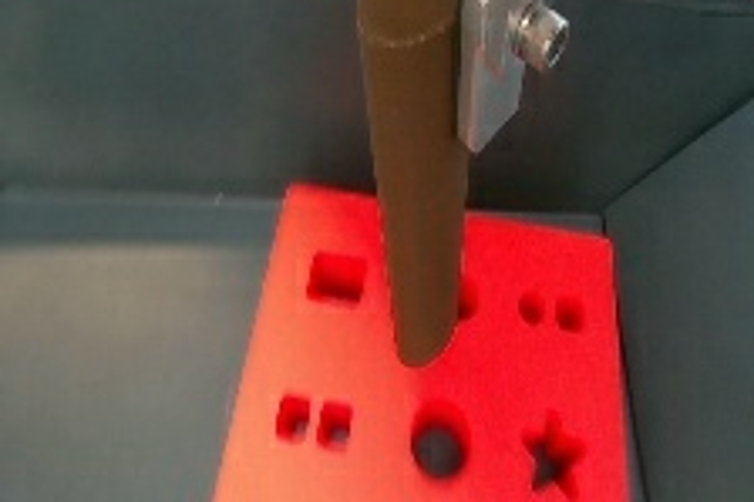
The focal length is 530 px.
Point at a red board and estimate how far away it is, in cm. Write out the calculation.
Pixel: (493, 473)
Endpoints: (240, 397), (621, 397)
Size in pixels = 621 - 240 = 381 px
Real size ≈ 22.9 cm
Depth = focal length * real size / size in pixels = 530 * 22.9 / 381 = 31.9 cm
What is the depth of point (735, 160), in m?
0.359
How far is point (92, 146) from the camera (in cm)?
39.3
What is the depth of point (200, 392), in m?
0.357
